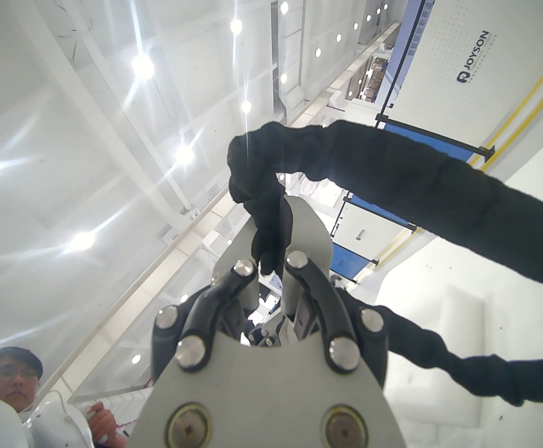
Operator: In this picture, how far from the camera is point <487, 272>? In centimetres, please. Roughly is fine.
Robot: 27
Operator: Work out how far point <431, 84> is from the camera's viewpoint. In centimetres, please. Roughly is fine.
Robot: 174
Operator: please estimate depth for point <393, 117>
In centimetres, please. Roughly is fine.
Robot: 211
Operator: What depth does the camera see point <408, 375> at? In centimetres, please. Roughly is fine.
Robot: 31
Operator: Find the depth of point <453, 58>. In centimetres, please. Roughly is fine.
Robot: 152
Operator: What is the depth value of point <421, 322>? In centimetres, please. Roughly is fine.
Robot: 32
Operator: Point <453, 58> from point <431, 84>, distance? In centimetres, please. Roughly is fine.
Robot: 25
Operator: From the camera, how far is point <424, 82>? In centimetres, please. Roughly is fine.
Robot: 175
